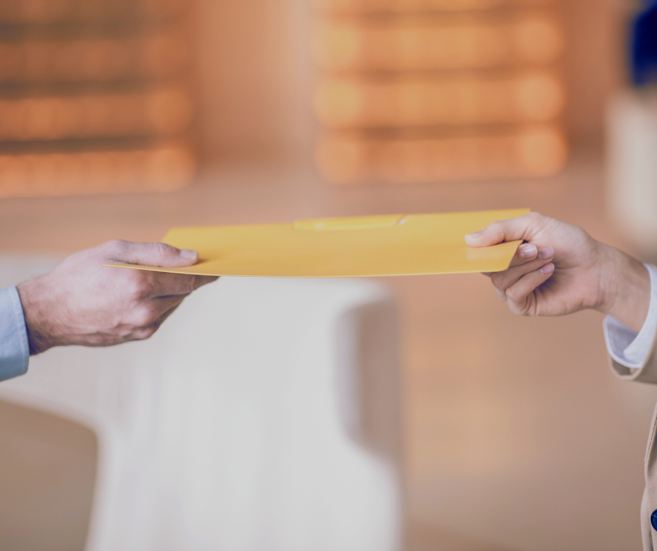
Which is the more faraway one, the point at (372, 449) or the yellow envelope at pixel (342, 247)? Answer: the point at (372, 449)
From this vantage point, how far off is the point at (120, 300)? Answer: approximately 0.771 m
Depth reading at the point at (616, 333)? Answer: approximately 0.830 m
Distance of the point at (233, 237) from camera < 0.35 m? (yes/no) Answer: no
